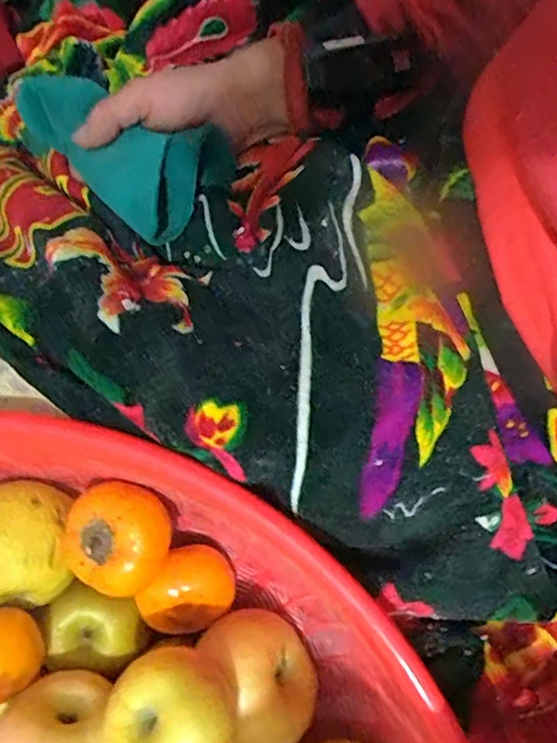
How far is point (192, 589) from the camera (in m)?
0.338
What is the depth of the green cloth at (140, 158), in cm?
37.0
